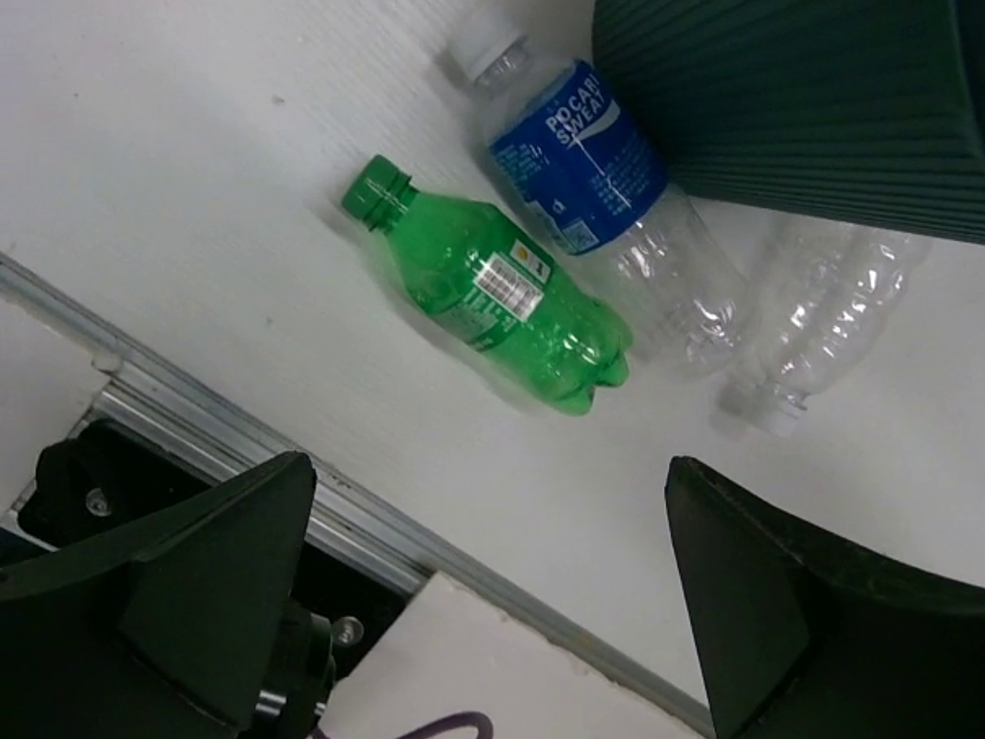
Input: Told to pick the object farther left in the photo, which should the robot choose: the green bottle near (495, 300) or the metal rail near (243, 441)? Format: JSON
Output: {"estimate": "the metal rail"}
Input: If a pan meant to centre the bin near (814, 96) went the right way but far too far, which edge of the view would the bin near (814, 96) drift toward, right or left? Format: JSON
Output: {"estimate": "left"}
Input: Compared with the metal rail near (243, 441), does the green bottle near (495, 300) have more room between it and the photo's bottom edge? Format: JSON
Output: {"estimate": "yes"}
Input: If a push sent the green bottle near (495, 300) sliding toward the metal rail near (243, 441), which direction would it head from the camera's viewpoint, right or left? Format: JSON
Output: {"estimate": "left"}
